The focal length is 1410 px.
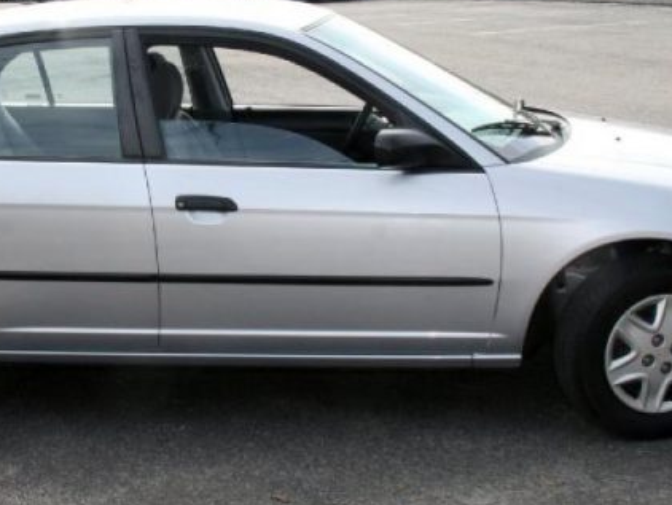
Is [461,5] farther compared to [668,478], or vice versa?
[461,5]

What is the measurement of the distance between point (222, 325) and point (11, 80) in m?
1.25

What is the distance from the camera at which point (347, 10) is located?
108 feet

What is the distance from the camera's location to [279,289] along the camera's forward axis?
16.5ft

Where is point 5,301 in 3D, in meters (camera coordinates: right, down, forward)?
(-1.22, 0.18, 5.17)

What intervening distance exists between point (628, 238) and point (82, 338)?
1992 mm

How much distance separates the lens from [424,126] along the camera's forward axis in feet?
16.7

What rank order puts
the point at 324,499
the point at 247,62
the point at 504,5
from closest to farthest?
the point at 324,499
the point at 247,62
the point at 504,5

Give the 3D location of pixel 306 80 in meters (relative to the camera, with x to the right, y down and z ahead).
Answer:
(-0.12, -0.67, 5.52)

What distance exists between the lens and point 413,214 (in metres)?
4.97

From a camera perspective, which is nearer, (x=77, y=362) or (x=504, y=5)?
(x=77, y=362)

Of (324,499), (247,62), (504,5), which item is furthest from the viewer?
(504,5)

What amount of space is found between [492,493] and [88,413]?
5.59 ft

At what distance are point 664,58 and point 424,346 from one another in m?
15.2

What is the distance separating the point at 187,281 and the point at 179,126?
0.59 m

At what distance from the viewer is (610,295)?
4.94 m

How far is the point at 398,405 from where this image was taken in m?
5.52

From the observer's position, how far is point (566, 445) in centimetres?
508

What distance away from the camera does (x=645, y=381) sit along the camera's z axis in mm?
5013

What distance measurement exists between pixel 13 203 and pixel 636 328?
2.26 metres

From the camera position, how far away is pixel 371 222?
4967 mm

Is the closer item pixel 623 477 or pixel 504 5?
pixel 623 477

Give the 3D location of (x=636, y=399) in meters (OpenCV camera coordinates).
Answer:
(1.05, 0.51, 5.03)
